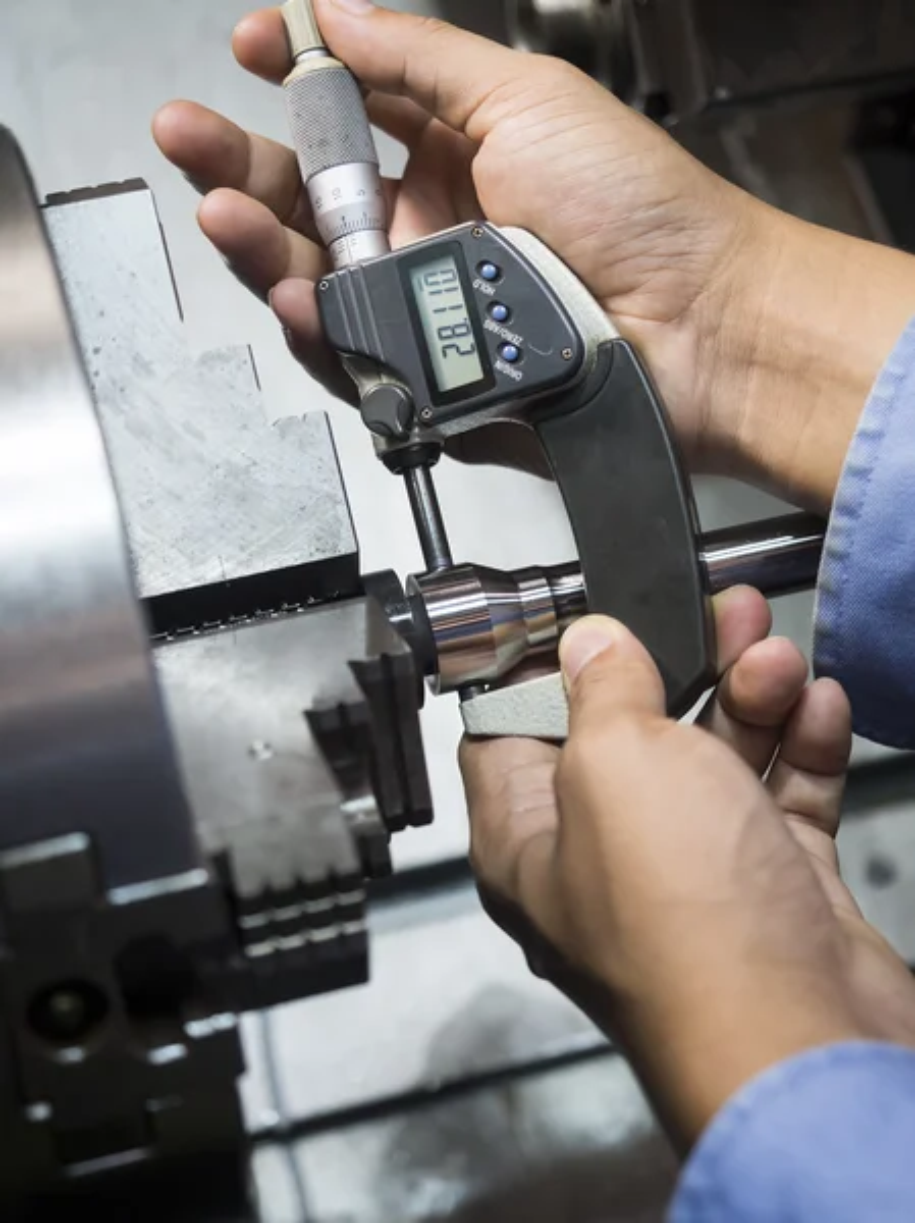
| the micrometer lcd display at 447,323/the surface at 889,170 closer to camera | the micrometer lcd display at 447,323 |
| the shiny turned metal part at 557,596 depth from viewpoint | 445 mm |
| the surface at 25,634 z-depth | 332 mm |
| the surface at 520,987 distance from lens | 510 mm |
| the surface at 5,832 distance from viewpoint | 327 mm |
